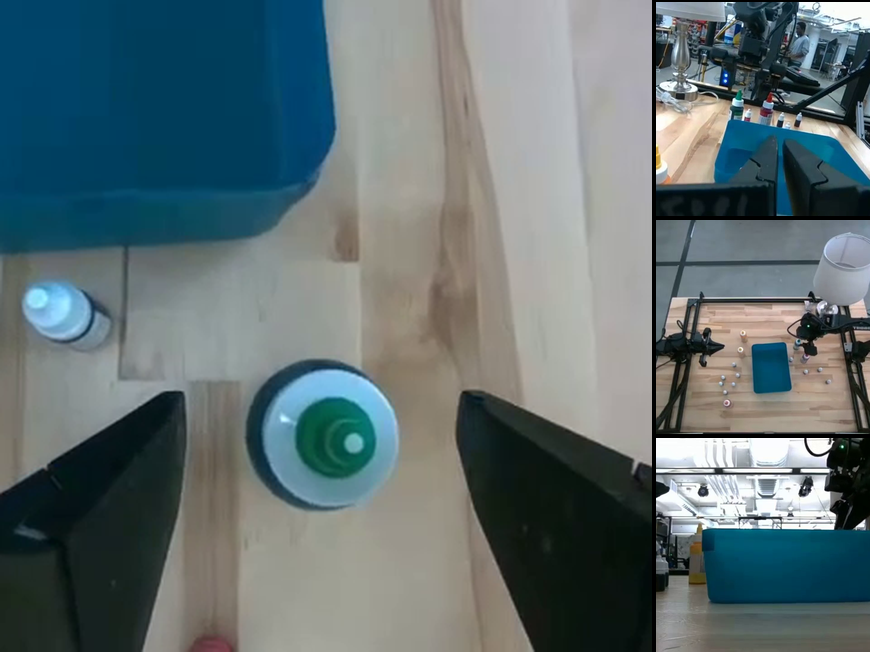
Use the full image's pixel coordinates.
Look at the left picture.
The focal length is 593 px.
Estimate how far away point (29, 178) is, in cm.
21.9
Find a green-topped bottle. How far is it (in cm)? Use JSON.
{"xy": [325, 435], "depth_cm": 11.2}
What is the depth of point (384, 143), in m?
0.227
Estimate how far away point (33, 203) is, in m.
0.150
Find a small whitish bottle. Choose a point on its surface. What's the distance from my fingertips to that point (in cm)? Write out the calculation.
Where the fingertips would meet: pixel (336, 425), depth ~ 10.9 cm
Small whitish bottle: pixel (66, 312), depth ~ 17.2 cm
Forward = object depth - fingertip depth = 17.2 - 10.9 = 6.3 cm
Right of the fingertips ~ -7.3 cm
Down from the fingertips ~ -2.2 cm
Distance = sqrt(forward**2 + right**2 + down**2) = sqrt(6.3**2 + (-7.3)**2 + (-2.2)**2) = 9.9 cm
